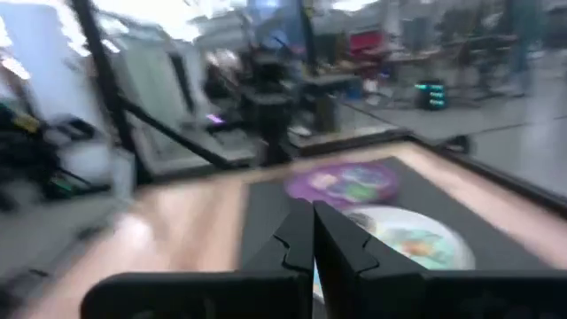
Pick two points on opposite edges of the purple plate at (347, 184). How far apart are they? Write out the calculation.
Real span ≈ 20.0 cm
Edges: (289, 194), (395, 177)
Span in pixels = √((395 - 289)² + (194 - 177)²) = 107 px
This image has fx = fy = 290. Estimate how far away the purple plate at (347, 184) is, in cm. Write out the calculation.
Distance from the camera = focal length · real span / span in pixels = 290 · 20.0 / 107 = 54.2 cm
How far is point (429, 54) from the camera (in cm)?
377.7
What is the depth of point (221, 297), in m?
0.035
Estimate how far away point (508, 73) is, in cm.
348.2
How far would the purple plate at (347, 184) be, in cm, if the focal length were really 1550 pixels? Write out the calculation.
Distance from the camera = focal length · real span / span in pixels = 1550 · 20.0 / 107 = 289.7 cm
